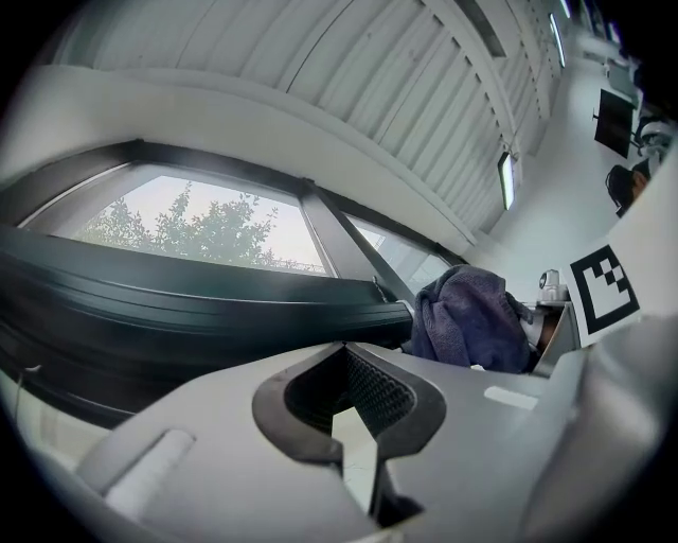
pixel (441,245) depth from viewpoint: 179.1 centimetres
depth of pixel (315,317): 12.5 centimetres
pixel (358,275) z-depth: 31.1 centimetres
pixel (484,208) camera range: 210.2 centimetres
